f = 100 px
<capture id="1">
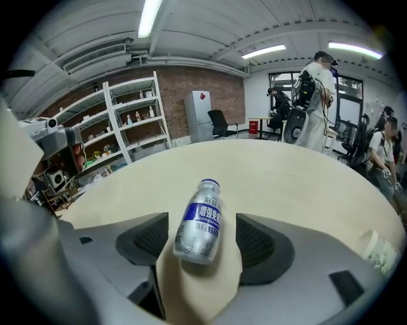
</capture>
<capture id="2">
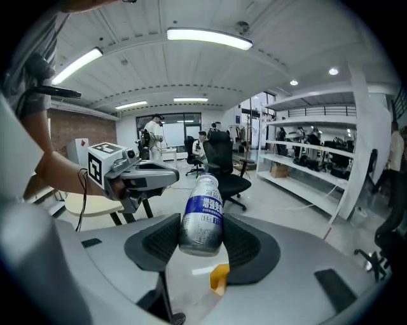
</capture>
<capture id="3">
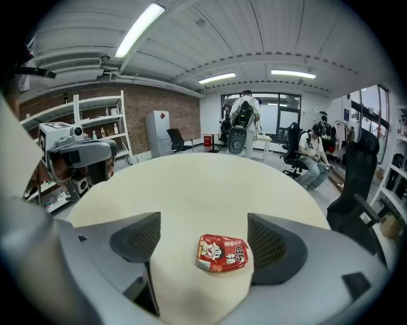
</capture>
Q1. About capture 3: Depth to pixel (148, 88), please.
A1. Maybe 2.36 m.

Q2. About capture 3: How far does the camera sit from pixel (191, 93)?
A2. Its depth is about 3.64 m.

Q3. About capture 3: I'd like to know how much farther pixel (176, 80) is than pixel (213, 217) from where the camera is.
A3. Looks like 2.47 m.

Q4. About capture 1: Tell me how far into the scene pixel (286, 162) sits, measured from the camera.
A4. 0.24 m from the camera.

